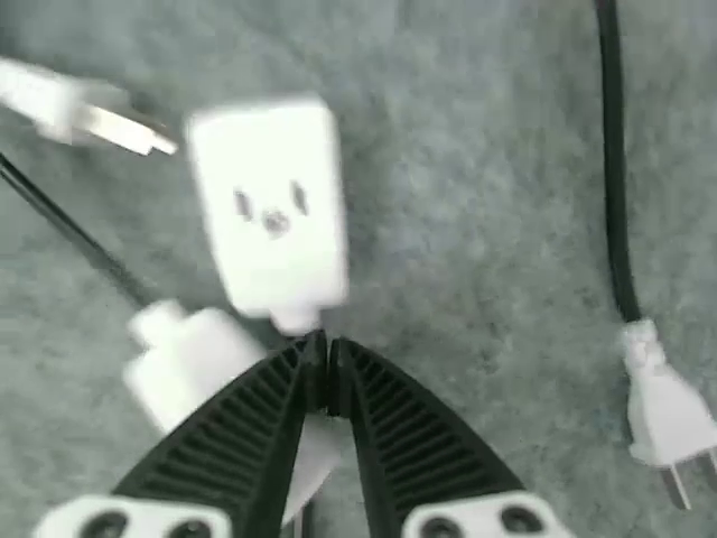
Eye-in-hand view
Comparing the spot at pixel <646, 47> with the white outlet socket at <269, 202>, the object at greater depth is the spot at pixel <646, 47>.
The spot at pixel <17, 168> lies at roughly 0.13 m from the camera.
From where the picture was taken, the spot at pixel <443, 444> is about 0.09 m away.
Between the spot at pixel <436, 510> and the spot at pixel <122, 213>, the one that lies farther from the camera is the spot at pixel <122, 213>.
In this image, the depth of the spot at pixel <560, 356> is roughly 0.15 m.
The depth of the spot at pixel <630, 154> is 0.15 m.
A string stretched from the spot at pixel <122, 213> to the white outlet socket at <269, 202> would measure 0.05 m.
